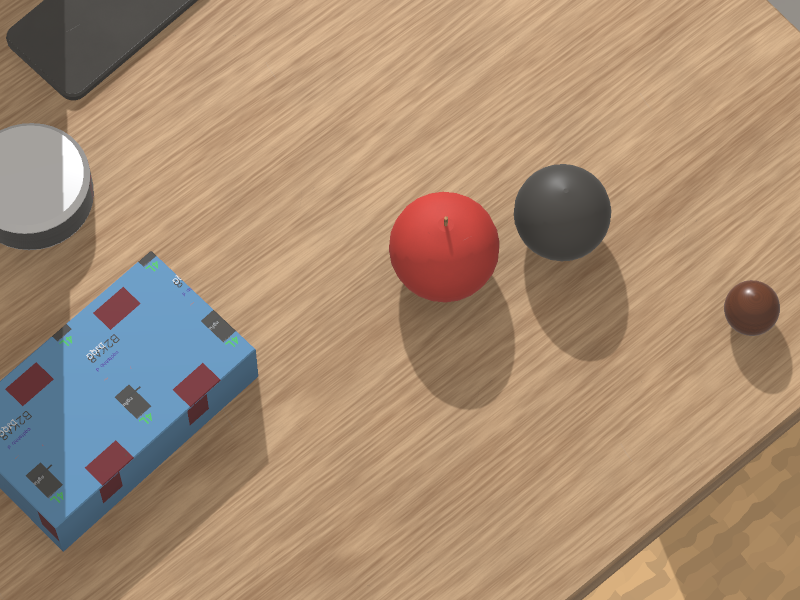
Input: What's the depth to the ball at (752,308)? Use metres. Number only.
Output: 1.70
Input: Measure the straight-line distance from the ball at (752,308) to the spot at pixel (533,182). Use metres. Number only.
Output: 0.17
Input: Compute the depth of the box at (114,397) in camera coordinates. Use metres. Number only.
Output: 1.66
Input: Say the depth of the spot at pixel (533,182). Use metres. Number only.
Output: 1.72
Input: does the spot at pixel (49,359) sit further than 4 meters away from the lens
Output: no
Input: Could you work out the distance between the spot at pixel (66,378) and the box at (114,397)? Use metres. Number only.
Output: 0.03
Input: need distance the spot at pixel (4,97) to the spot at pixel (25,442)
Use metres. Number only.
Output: 0.29
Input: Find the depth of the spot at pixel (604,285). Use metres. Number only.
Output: 1.75
